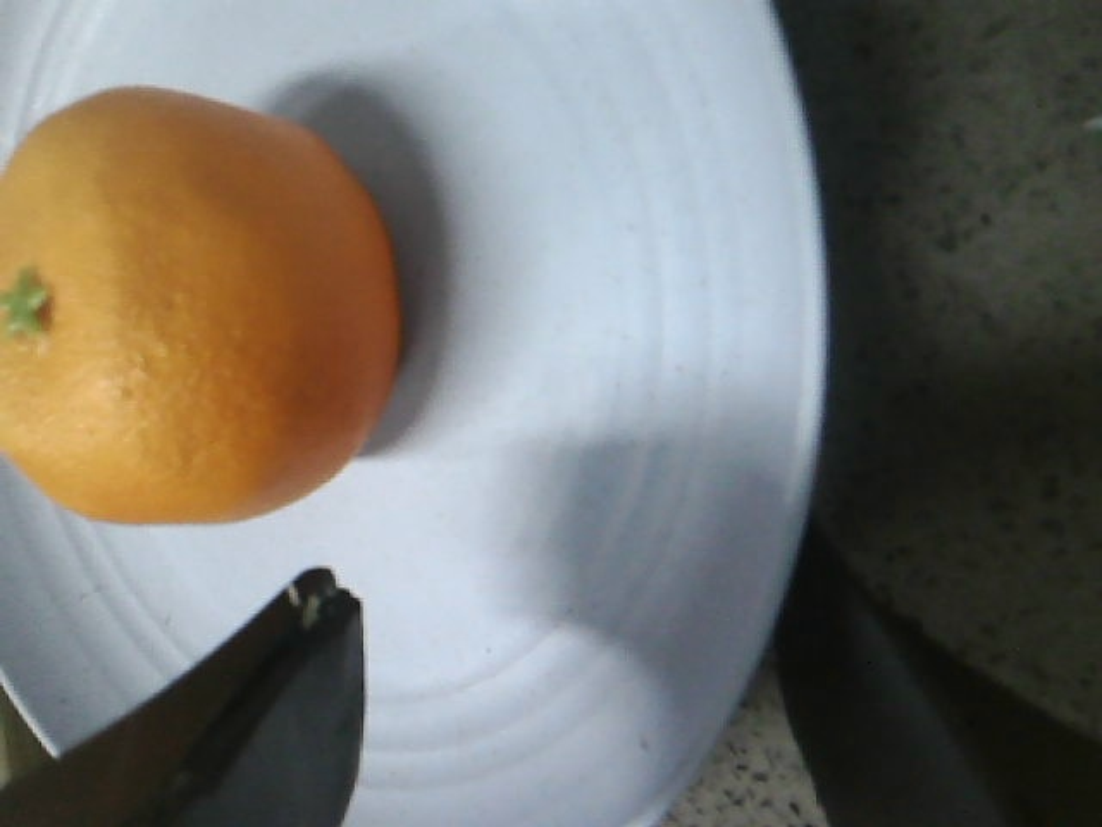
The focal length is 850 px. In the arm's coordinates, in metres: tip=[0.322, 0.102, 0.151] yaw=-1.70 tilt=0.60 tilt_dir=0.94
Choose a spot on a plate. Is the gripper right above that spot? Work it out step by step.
Plate: at (563, 524)
Spot straight below the gripper: (642, 579)
Offset right in the picture: about -0.019 m
Offset up in the picture: about 0.005 m
Picture right, in the arm's axes = (cos(yaw), sin(yaw)) = (cos(-1.70), sin(-1.70)) = (-0.129, -0.992)
Picture up, in the arm's axes = (-sin(yaw), cos(yaw)) = (0.992, -0.129)
Move = offset right * picture right + offset up * picture up = -0.019 * (-0.129, -0.992) + 0.005 * (0.992, -0.129) = (0.007, 0.018) m
Target = tip + move = (0.322, 0.102) + (0.007, 0.018) = (0.329, 0.120) m
Length of the move = sqrt(0.007^2 + 0.018^2) = 0.019 m
Lined up (within 0.02 m)? 0.019 < 0.02, so yes
